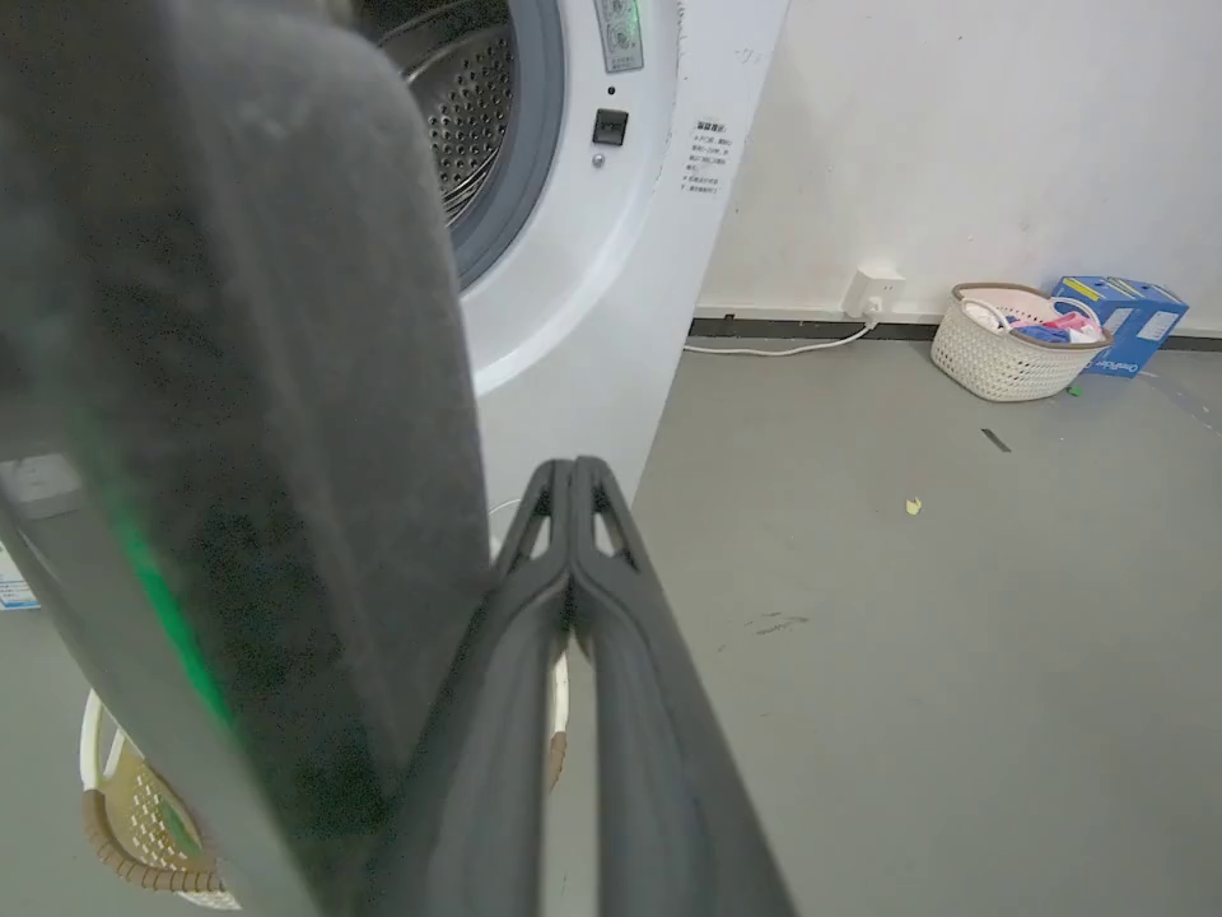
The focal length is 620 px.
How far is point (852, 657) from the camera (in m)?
0.706
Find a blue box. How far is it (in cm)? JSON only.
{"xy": [1136, 307], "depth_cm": 128.8}
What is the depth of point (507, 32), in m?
0.388
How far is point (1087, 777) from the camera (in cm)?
62.9
